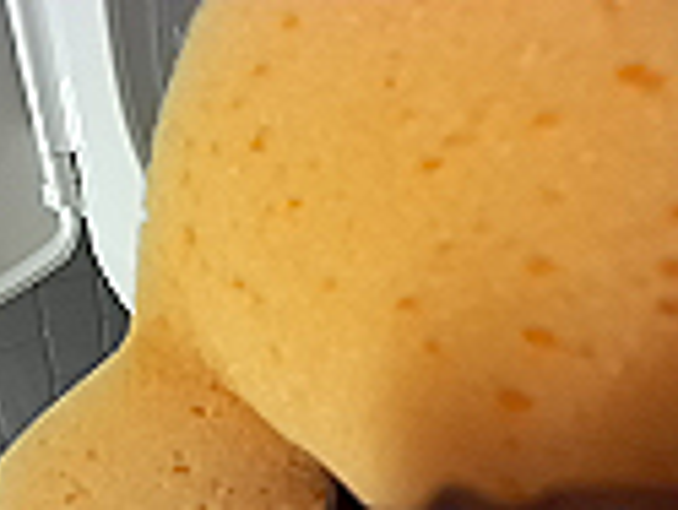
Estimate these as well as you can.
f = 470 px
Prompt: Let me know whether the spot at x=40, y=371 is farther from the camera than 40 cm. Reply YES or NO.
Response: YES

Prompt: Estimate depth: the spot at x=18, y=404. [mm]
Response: Around 626 mm

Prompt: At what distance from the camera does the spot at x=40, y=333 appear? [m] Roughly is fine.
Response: Around 0.62 m

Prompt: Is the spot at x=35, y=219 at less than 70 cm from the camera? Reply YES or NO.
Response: YES

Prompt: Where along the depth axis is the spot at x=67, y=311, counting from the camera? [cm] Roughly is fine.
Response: Around 64 cm

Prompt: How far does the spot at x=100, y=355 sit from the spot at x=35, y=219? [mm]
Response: Around 435 mm

